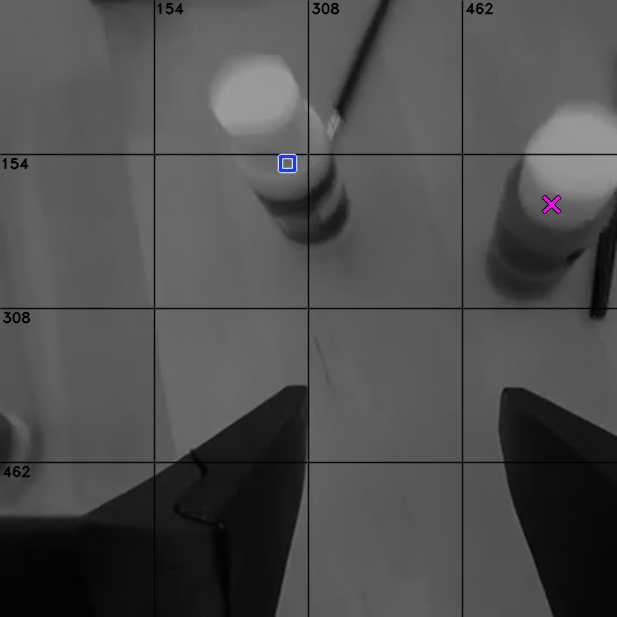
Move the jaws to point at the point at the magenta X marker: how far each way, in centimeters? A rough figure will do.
right 4 centimetres; up 3 centimetres
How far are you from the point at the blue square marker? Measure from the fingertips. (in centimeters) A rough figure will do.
10 centimetres
